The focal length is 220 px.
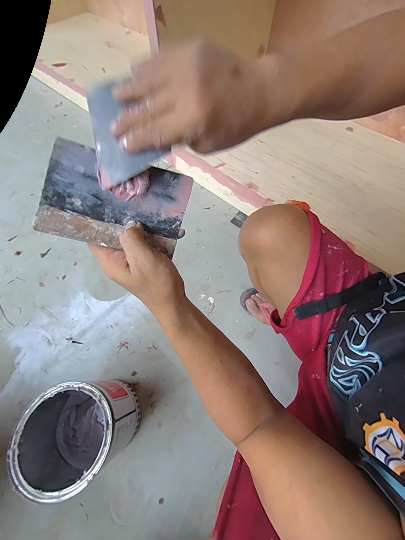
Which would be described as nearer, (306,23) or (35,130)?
(306,23)

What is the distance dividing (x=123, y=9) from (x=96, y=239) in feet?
5.71

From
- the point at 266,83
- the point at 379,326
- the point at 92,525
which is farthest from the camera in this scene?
the point at 92,525

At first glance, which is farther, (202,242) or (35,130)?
(35,130)

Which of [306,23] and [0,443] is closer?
[0,443]

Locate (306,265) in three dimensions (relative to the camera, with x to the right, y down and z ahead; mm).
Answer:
(156, -8, 329)

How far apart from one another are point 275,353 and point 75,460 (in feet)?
1.68

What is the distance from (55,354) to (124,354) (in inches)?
7.51

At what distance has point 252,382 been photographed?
0.881ft

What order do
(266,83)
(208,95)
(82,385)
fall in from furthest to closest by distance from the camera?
(82,385) > (266,83) > (208,95)

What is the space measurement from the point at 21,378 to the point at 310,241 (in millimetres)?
750

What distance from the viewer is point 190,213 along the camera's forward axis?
81.3cm

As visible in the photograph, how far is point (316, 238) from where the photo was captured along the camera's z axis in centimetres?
31.8

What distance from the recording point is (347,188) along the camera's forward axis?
799 millimetres

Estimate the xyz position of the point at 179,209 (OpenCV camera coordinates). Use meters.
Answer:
(-0.025, -0.067, 0.244)

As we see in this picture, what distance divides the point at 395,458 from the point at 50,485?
0.49 meters

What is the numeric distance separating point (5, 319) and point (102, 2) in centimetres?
171.8

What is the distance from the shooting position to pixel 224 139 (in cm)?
20.5

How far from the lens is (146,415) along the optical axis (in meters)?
0.54

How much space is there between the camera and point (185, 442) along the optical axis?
55.0 cm

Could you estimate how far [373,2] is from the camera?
67.7 centimetres

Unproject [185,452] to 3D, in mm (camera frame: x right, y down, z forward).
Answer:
(-41, 450, 540)

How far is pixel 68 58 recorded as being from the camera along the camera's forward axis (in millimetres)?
1082
